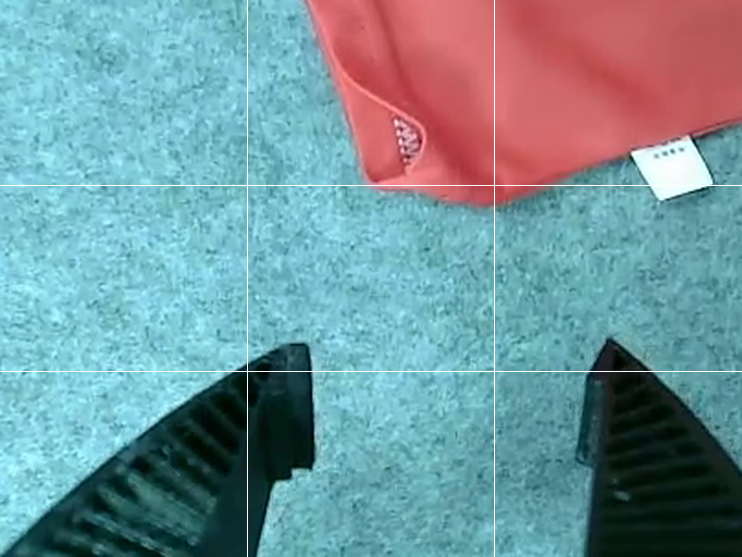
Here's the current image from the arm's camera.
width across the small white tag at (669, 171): 0.016 meters
